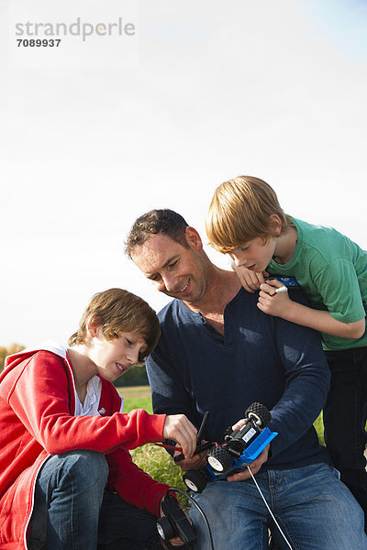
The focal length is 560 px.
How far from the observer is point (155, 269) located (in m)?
2.89

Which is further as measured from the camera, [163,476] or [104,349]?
[163,476]

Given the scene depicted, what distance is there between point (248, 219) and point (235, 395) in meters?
0.89

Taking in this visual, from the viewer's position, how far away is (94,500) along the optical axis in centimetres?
228

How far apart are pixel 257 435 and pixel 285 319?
0.68 metres

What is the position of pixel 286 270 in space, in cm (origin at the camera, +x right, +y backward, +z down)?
(56, -303, -2)

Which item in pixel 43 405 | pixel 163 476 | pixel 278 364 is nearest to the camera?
pixel 43 405

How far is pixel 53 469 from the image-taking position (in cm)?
227

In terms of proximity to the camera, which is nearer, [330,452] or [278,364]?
[278,364]

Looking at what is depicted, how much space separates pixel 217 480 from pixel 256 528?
281mm

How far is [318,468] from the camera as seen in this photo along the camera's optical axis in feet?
8.80

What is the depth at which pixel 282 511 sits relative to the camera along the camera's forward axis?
257 centimetres

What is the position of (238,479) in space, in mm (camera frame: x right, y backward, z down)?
(247, -2531, 928)

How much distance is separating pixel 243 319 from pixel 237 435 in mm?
690

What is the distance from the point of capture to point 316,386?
2.70m

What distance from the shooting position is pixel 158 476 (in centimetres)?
489

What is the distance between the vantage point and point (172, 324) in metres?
3.05

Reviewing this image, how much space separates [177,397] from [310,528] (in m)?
0.91

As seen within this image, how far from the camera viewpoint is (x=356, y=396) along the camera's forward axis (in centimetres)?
325

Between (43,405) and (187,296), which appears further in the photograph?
(187,296)

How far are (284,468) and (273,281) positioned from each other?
0.91m

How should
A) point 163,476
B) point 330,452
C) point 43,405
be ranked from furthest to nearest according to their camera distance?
point 163,476 > point 330,452 > point 43,405

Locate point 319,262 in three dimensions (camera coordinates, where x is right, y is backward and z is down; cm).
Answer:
(70, -288, -6)
